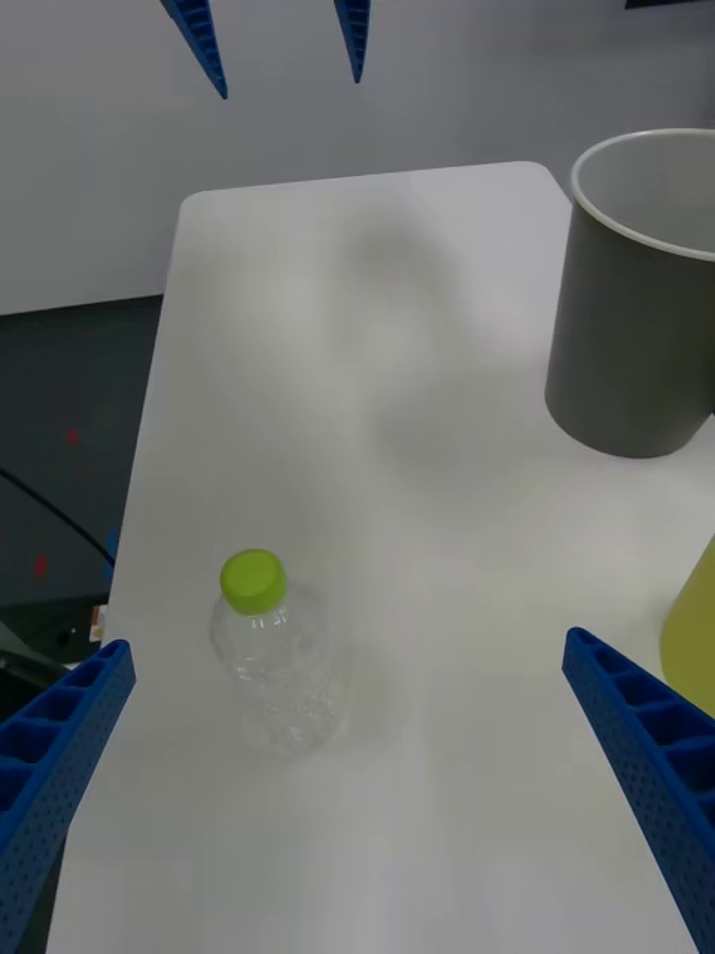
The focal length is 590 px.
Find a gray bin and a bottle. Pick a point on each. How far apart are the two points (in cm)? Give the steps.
Gray bin: at (641, 298), depth ≈ 43.0 cm
Bottle: at (276, 664), depth ≈ 30.0 cm
Gap across the image ≈ 34.1 cm
Depth gap = 43.0 − 30.0 = 13.0 cm
Distance = √(gap across the image² + depth gap²) = √(34.1² + 13.0²) = 36.5 cm
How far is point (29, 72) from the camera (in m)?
1.46
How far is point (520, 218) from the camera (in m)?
0.86
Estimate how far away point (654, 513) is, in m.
0.53
